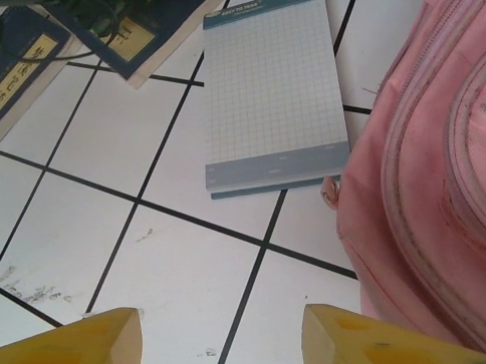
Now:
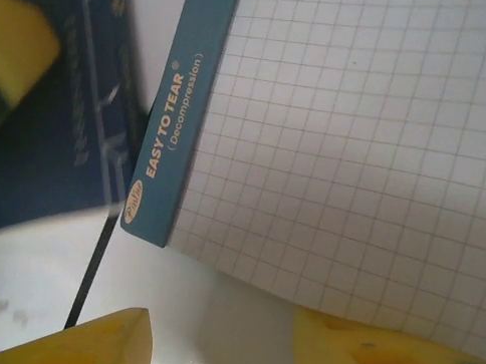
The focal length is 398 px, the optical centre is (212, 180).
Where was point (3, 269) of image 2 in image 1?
[58, 276]
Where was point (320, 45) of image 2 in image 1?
[203, 170]
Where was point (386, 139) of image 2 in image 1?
[225, 204]
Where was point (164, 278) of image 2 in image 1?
[141, 267]
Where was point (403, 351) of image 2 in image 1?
on the gripper
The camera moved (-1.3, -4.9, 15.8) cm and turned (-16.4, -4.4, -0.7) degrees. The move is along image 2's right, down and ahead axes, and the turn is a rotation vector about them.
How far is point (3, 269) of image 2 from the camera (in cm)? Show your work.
Same point in image 1: (58, 276)
Lens distortion: small
Without the rotation = (58, 276) rotated by (16.4, 4.4, 0.7) degrees = (95, 158)
Shift in y = 158 − 269 = -111 px
Pixels from centre = 158 − 180 = -22 px
Depth = (focal length × move down − pixels from centre × move ahead) / shift = (398 × (-4.9) − (-22) × 15.8) / (-111) = (-1950.2 − (-347.6)) / (-111) = -1602.6 / (-111) = 14.4 cm
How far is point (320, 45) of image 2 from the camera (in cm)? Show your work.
Same point in image 1: (203, 170)
Lens distortion: small
Without the rotation = (203, 170) rotated by (16.4, 4.4, 0.7) degrees = (235, 52)
Shift in x = 235 − 320 = -85 px
Pixels from centre = 235 − 212 = 23 px
Depth = (focal length × move right − pixels from centre × move ahead) / shift = (398 × (-1.3) − 23 × 15.8) / (-85) = (-517.4 − 363.4) / (-85) = -880.8 / (-85) = 10.4 cm
